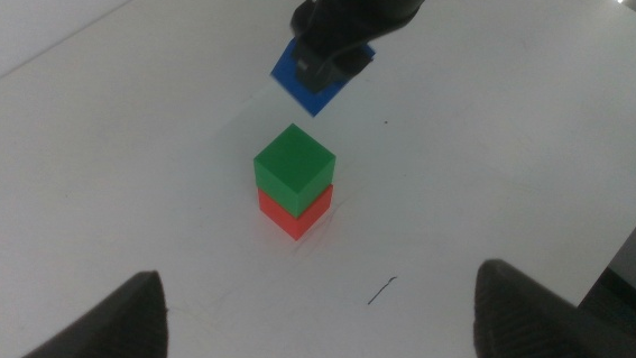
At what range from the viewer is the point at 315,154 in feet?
1.381

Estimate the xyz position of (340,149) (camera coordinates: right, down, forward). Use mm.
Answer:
(25, -32, 559)

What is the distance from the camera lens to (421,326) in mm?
465

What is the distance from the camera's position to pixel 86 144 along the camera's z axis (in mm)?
562

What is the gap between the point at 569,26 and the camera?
2.113 feet

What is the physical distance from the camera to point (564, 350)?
8.3 cm

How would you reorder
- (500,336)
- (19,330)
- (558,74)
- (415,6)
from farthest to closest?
(558,74)
(19,330)
(415,6)
(500,336)

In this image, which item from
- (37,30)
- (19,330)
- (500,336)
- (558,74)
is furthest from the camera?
(558,74)

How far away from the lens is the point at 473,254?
1.638 ft

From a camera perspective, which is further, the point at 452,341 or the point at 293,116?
the point at 293,116

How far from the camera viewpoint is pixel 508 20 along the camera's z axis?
2.138 ft

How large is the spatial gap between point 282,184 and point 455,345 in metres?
0.214

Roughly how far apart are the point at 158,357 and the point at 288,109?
492mm

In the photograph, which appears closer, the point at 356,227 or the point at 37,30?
the point at 356,227

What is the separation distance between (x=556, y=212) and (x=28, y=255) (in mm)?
526

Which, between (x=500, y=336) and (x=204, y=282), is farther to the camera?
(x=204, y=282)

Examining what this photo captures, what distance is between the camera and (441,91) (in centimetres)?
59.8

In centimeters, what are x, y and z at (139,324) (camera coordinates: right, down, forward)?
(-3.6, 2.9, 10.2)

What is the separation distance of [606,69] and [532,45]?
8.8cm

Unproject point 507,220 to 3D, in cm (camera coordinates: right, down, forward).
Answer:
(19.0, 4.2, 51.7)

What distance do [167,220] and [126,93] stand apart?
0.184 meters

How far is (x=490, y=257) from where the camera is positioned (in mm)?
498

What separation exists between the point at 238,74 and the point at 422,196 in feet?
0.884
